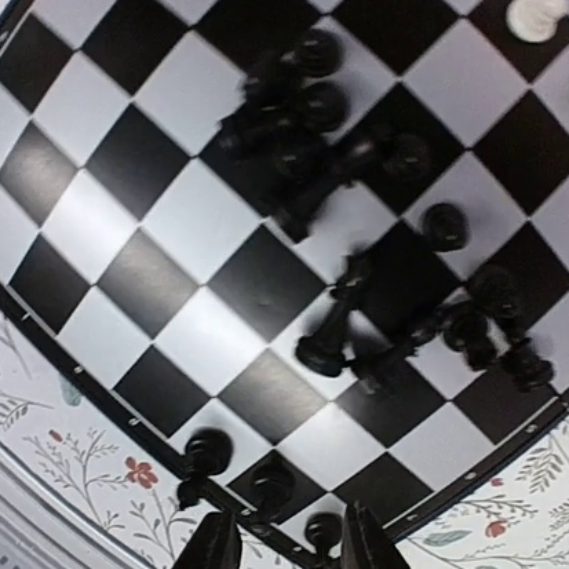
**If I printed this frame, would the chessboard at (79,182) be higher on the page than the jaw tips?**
Yes

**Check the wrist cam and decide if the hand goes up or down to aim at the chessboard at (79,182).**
Up

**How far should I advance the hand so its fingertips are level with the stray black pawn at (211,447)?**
0.072 m

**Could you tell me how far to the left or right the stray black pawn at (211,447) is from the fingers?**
Left 0.029 m

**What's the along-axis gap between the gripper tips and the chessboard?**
0.099 m

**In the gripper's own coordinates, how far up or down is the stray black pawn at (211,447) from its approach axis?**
Down 0.044 m

